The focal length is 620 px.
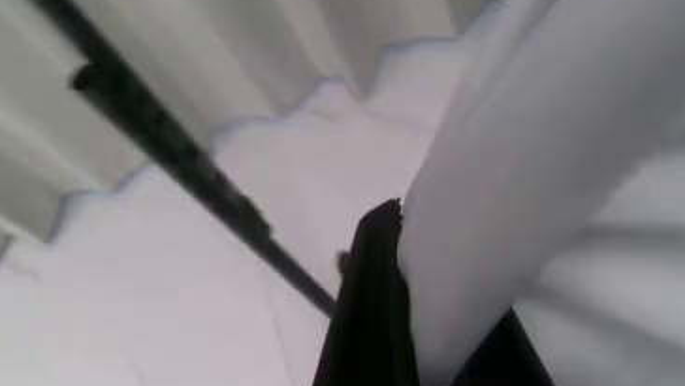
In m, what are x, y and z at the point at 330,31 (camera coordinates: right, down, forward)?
(-0.021, -0.311, 1.206)

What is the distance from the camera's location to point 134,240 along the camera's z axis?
1358 mm

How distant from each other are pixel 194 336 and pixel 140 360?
0.12 m

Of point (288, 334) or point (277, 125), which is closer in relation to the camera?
point (288, 334)

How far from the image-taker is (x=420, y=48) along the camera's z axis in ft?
4.54

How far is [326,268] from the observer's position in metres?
1.17

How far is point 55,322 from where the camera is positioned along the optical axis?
1.31 metres

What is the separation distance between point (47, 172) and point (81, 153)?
0.10 m

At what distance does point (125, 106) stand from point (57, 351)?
3.396 feet

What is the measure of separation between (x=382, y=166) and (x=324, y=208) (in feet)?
0.48

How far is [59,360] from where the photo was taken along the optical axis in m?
1.26

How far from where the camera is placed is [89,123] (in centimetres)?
125.7

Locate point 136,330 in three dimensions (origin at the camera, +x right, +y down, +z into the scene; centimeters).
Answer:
(-42.1, 28.4, 124.2)

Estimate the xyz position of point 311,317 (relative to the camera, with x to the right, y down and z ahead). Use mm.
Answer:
(-56, 235, 1135)

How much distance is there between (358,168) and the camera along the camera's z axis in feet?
4.18

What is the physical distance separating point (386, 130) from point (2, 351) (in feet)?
3.15

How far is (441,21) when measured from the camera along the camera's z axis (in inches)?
51.95

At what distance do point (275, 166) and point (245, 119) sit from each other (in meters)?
0.15

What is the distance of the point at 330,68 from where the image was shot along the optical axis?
1337 millimetres
